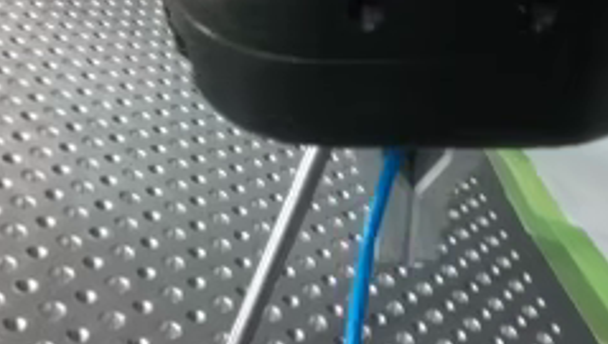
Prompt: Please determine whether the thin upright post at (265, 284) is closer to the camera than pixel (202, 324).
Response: yes

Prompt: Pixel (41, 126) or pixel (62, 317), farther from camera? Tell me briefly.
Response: pixel (41, 126)

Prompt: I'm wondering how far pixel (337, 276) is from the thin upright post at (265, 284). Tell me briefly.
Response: About 105 millimeters, straight-line.

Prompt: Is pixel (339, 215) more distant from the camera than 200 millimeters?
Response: yes

